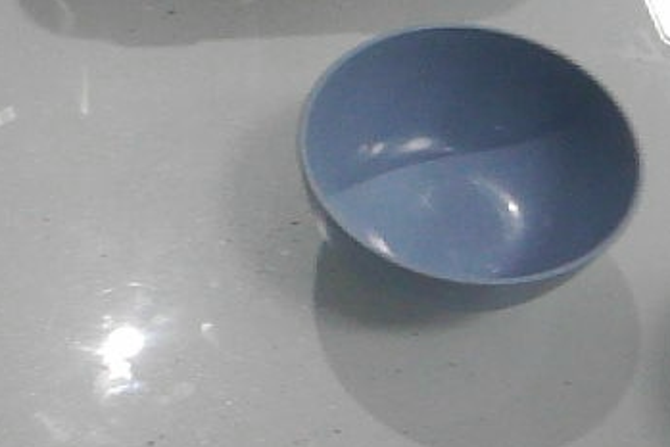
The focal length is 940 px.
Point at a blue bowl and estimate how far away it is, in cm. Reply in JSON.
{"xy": [463, 152], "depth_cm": 42.8}
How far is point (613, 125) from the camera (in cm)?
38.2
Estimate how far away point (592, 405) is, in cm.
37.2
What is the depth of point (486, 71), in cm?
41.2
